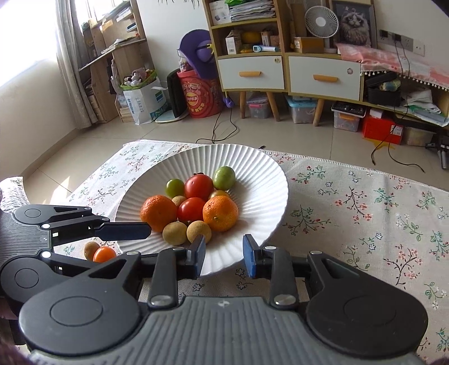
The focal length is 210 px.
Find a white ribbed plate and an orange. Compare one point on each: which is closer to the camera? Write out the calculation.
White ribbed plate: pixel (259, 193), depth ≈ 23.4 cm
Orange: pixel (220, 212), depth ≈ 20.2 cm
Compare the depths: 20.2 < 23.4
Closer to the camera: orange
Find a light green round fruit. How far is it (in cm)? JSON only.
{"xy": [175, 231], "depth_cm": 20.4}
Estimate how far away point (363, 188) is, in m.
0.240
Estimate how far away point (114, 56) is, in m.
1.220
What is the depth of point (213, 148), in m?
0.305
